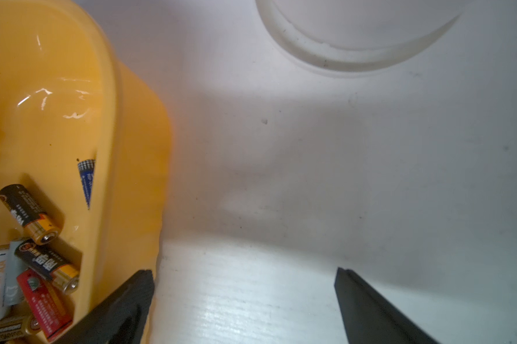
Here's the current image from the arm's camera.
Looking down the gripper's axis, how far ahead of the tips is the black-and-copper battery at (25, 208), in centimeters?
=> ~4.7 cm.
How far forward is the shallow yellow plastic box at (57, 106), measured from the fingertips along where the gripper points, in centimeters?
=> ~8.8 cm.
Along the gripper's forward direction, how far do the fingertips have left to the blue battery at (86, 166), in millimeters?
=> ~57 mm.
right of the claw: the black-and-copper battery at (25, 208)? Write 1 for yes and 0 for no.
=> 0
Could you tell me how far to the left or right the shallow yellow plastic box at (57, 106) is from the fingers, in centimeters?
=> 14.1 cm left.
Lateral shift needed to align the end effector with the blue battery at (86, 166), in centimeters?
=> 10.7 cm left.
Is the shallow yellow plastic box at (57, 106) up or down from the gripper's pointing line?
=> Up.
